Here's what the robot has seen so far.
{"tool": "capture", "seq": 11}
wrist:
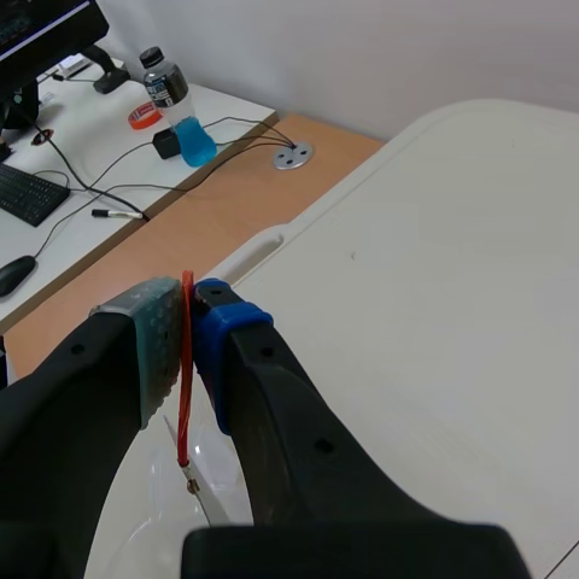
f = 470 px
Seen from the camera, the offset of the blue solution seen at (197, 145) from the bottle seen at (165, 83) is 1.8 in to the right, 3.0 in down and 4.1 in forward.
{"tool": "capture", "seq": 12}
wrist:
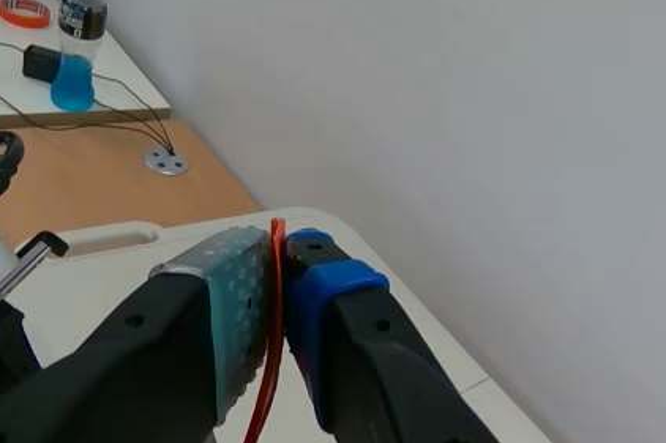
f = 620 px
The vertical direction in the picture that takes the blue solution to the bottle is up.
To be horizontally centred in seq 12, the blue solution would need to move right.
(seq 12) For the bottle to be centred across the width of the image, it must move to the right.
